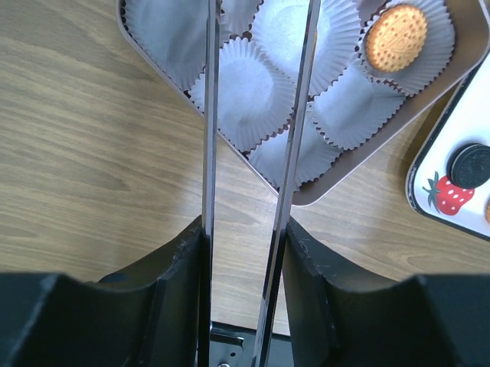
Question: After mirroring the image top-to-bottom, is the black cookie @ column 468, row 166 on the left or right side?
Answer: Right.

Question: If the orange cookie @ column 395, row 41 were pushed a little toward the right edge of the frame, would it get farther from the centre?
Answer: Yes.

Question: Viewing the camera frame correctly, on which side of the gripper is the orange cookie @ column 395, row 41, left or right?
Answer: Right.

